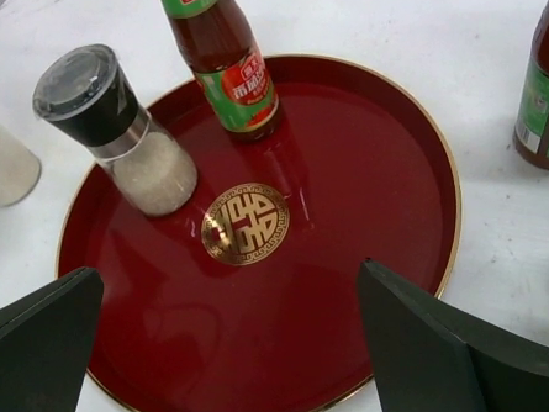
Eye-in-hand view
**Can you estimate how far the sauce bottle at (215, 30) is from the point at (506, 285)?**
0.241 meters

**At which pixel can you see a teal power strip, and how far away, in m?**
teal power strip not visible

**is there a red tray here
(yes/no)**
yes

